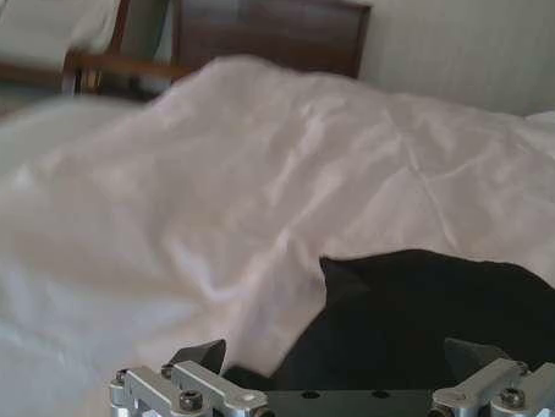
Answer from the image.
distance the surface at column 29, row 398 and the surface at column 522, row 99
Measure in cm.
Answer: Around 369.7 centimeters.
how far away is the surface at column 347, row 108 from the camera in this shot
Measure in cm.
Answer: Around 108.0 centimeters.
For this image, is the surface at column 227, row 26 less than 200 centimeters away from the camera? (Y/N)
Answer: N.
